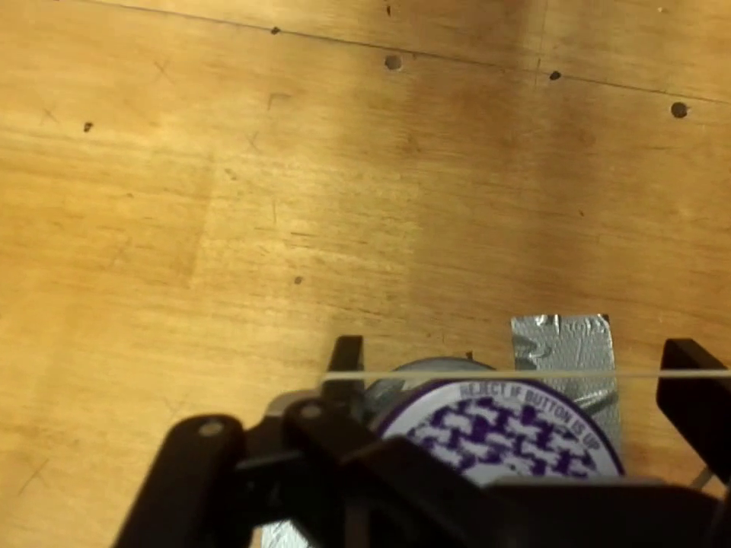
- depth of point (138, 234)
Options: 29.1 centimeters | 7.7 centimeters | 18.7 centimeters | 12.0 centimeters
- 29.1 centimeters
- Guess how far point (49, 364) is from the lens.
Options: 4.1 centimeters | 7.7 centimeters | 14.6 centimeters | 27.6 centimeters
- 27.6 centimeters
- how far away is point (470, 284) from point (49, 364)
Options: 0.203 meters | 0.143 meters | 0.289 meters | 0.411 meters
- 0.203 meters
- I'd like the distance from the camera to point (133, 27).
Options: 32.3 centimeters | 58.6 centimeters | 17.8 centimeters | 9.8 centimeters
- 32.3 centimeters
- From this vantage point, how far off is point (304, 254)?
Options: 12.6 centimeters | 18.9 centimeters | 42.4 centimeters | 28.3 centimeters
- 28.3 centimeters
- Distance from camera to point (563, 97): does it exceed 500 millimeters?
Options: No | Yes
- No
